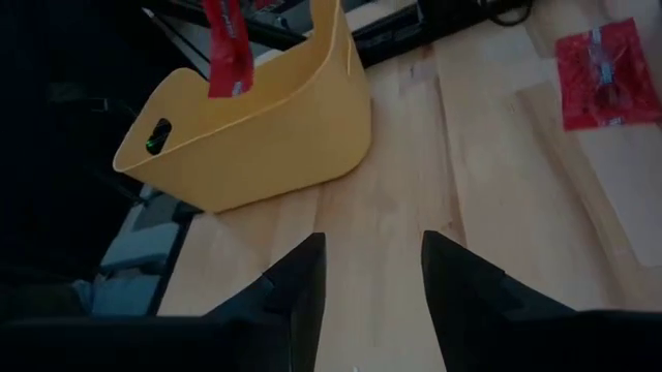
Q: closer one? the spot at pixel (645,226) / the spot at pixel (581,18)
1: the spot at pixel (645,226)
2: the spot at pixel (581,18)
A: 1
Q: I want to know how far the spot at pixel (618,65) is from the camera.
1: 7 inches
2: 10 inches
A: 2
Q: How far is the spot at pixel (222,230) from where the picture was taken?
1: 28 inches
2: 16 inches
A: 2
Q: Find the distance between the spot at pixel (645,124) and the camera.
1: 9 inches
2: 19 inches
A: 1
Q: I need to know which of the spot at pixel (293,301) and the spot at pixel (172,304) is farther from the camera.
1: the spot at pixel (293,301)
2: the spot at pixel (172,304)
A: 2
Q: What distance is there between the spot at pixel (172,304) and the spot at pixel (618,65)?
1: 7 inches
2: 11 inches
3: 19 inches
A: 3
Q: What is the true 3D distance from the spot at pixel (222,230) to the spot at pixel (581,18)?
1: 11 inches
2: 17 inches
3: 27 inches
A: 2
